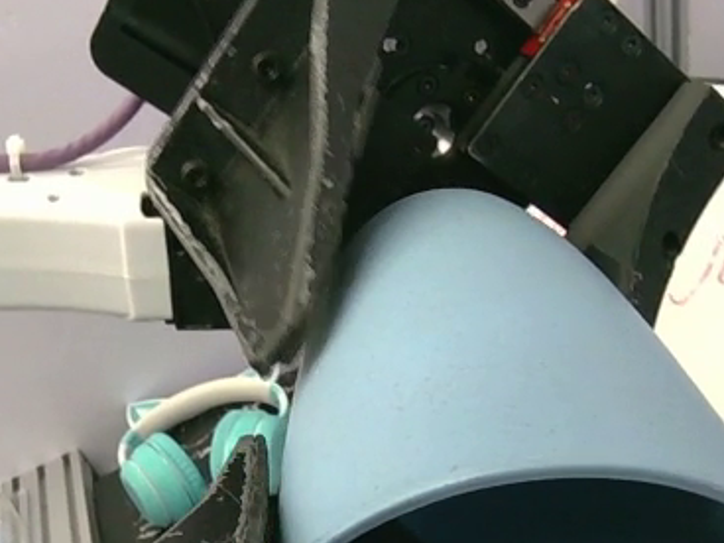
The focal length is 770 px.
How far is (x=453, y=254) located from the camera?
136 millimetres

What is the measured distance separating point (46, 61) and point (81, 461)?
15.90 inches

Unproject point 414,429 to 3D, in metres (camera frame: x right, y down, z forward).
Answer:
(0.006, 0.020, 0.096)

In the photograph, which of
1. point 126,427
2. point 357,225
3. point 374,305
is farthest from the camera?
point 126,427

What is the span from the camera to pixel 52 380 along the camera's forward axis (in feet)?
2.453

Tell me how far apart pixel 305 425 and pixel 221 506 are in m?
0.020

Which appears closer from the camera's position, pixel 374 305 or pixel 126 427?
pixel 374 305

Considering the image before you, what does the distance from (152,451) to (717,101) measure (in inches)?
22.04

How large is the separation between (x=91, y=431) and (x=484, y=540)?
2.395 ft

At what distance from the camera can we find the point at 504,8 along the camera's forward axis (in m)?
0.208

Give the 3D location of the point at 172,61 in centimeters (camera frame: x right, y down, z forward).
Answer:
(-6.3, -6.9, 26.0)

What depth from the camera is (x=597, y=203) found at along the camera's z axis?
0.215 meters

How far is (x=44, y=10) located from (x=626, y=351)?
24.10 inches

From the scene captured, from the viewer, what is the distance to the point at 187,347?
79.6 cm

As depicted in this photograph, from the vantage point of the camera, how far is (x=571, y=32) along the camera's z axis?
0.676 ft

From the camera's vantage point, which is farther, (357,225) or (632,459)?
(357,225)

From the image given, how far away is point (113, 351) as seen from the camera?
77.1 centimetres

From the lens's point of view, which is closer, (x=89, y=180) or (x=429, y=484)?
(x=429, y=484)

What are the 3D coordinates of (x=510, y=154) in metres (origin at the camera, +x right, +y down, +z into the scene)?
(0.039, -0.030, 0.212)

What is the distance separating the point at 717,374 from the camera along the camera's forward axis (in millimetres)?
585

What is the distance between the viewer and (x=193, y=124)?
7.22 inches

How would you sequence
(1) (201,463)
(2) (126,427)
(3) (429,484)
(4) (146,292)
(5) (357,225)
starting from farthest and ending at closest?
(2) (126,427), (1) (201,463), (4) (146,292), (5) (357,225), (3) (429,484)

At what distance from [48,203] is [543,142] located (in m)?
0.180
